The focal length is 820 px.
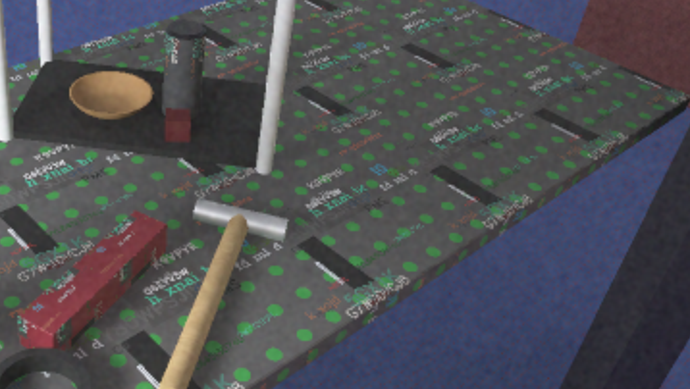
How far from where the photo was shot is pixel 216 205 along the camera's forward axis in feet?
3.164

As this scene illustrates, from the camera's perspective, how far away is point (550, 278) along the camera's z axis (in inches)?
92.10

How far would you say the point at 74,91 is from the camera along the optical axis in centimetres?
109.8

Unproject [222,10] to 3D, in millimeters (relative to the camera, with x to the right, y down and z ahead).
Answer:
(-218, -329, 1441)

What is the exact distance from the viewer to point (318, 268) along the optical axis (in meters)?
0.949

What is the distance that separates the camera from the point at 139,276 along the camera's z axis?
88.1cm

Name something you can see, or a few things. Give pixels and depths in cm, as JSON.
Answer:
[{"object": "bowl", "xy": [110, 95], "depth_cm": 113.7}, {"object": "hammer", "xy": [212, 285], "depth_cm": 85.9}, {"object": "can", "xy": [184, 66], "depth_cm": 106.2}]

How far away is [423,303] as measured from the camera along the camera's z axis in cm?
217.1

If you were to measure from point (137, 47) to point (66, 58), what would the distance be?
0.121 m

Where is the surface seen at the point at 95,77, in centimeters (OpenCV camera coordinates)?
(-35.7, -16.9, 113.5)

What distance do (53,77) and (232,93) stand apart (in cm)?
26.7

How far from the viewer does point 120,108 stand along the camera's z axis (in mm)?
1113

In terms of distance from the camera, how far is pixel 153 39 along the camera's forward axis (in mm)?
1319
